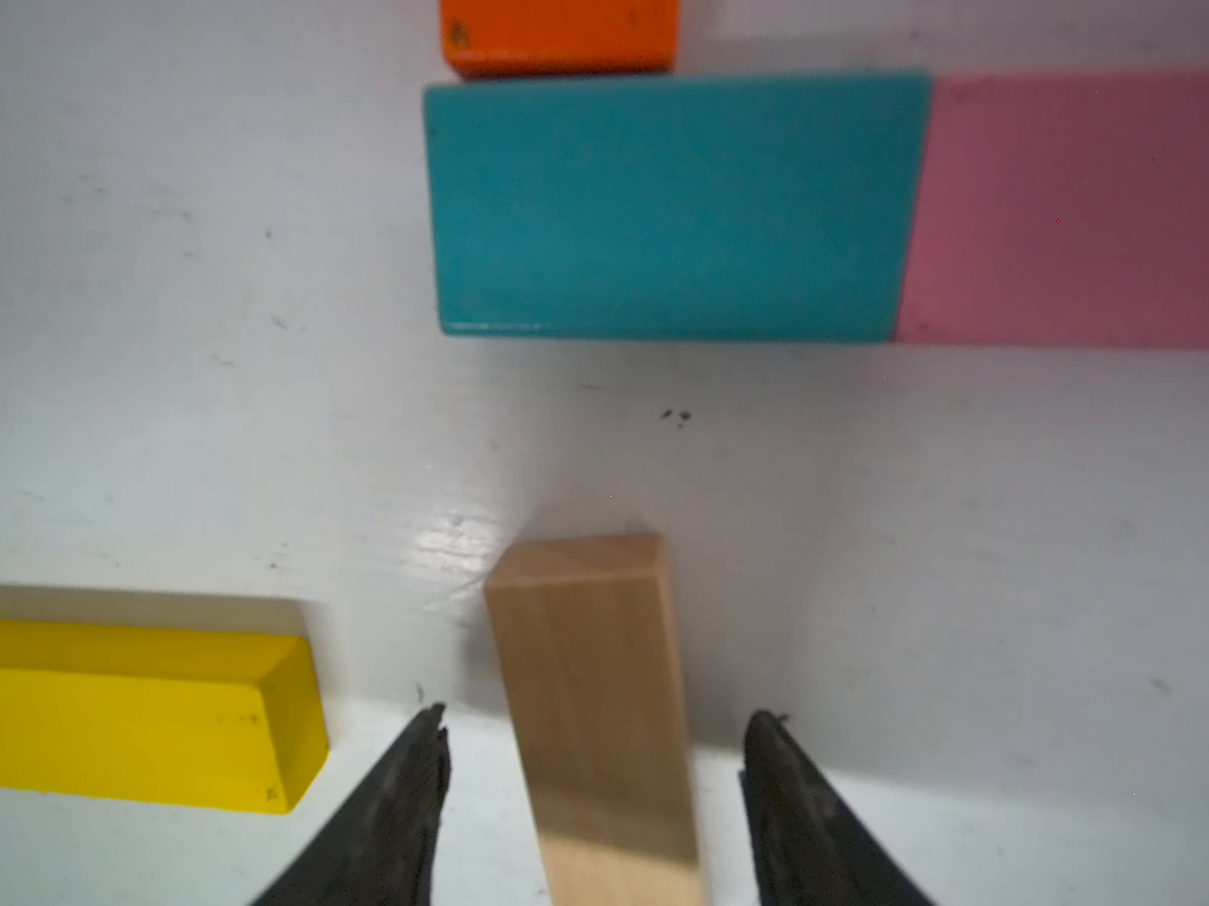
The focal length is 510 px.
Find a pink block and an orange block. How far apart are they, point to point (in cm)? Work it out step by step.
Pink block: at (1112, 215), depth ≈ 5.9 cm
Orange block: at (498, 35), depth ≈ 6.0 cm
Difference in the image plane ≈ 7.5 cm
Depth difference = 6.0 - 5.9 = 0.1 cm
Distance = √(difference in the image plane² + depth difference²) = √(7.5² + 0.1²) = 7.5 cm
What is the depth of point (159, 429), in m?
0.09
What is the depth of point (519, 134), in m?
0.06
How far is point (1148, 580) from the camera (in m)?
0.08
